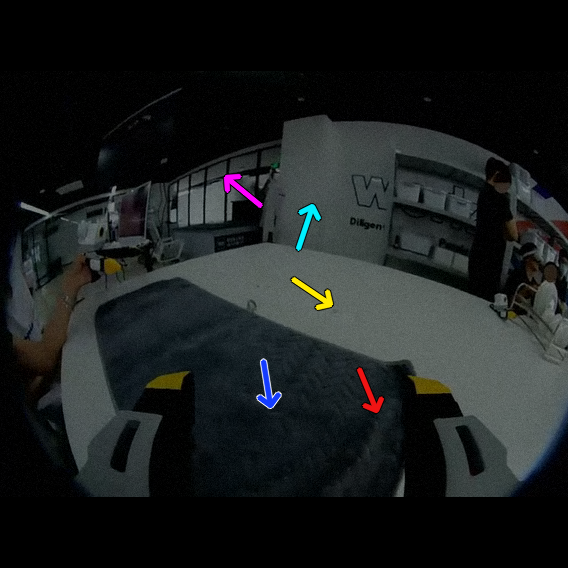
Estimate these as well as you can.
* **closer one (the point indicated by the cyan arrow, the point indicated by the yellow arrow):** the point indicated by the yellow arrow
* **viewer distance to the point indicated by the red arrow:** 0.18 metres
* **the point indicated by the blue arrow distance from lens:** 0.19 metres
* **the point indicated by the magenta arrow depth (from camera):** 3.79 metres
